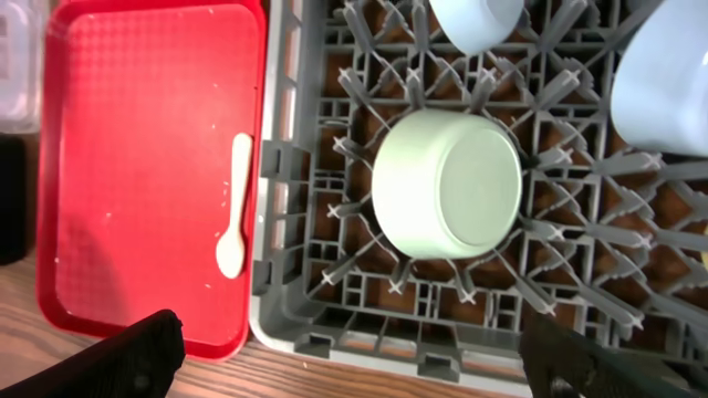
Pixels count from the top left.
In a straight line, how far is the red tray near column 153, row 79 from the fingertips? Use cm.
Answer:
43.6
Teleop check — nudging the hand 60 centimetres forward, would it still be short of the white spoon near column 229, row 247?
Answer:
no
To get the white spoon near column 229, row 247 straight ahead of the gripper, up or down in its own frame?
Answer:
down
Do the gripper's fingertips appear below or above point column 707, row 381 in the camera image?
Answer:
above
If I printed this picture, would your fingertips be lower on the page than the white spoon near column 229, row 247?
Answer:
yes
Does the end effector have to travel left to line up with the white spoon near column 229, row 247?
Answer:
yes
